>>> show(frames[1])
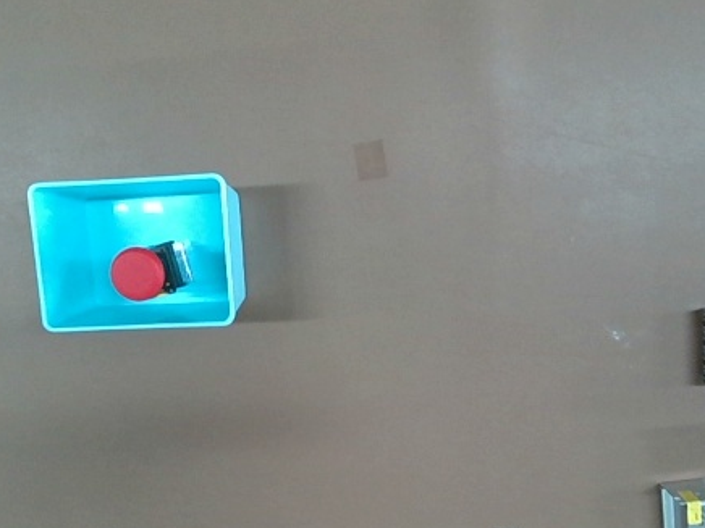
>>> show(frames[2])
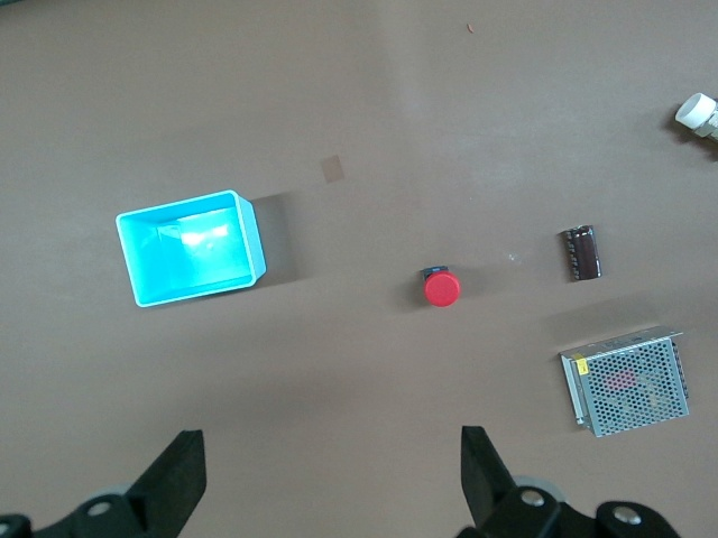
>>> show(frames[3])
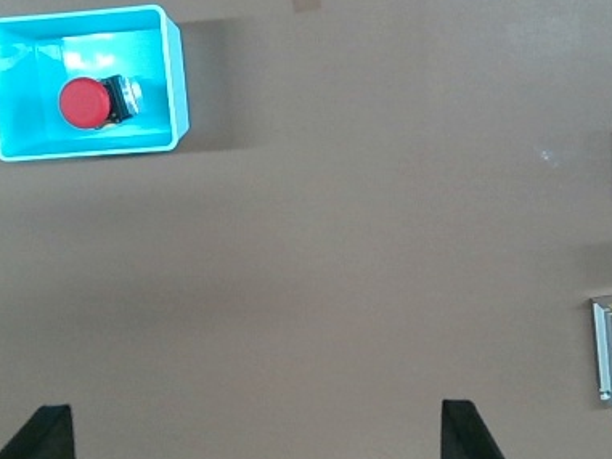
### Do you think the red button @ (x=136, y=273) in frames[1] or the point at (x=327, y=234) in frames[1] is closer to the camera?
the red button @ (x=136, y=273) in frames[1]

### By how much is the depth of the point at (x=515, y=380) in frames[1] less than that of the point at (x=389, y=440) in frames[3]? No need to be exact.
0.08 m

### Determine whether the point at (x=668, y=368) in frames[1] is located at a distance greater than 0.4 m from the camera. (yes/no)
yes

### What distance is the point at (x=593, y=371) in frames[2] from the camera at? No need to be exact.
about 0.51 m

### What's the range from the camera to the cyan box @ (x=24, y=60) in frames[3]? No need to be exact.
about 0.51 m

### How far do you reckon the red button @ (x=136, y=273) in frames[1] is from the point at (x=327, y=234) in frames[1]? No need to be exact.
about 0.15 m

